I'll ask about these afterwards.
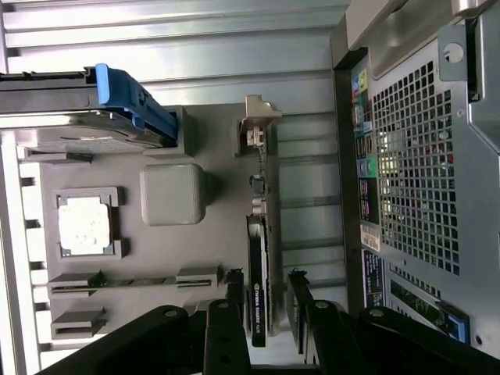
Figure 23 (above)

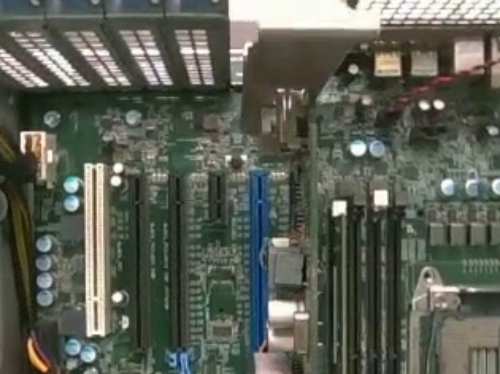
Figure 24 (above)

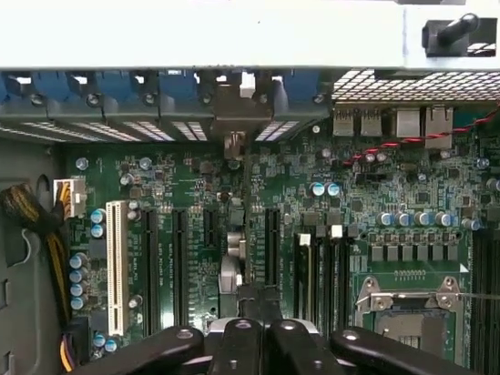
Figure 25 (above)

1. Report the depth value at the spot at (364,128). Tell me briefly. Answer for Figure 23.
Close to 25.1 cm.
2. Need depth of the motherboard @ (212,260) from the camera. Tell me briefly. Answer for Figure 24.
Roughly 31.7 cm from the viewpoint.
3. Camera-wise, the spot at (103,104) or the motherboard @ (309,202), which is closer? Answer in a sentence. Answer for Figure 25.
That's the spot at (103,104).
